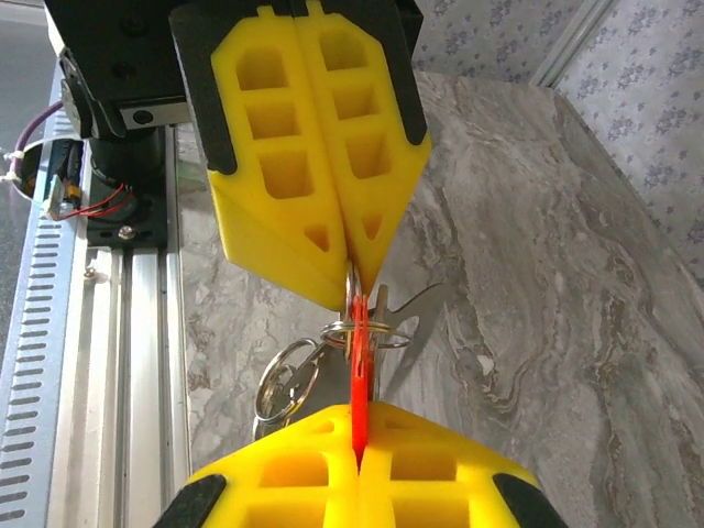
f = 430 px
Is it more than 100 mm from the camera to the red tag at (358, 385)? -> No
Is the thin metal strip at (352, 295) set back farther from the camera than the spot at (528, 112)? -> No
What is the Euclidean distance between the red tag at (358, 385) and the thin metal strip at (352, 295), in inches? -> 0.8 in
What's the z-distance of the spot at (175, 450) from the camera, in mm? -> 325 mm
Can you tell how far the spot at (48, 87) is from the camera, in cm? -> 49.1 cm
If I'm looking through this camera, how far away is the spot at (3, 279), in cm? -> 36.0 cm
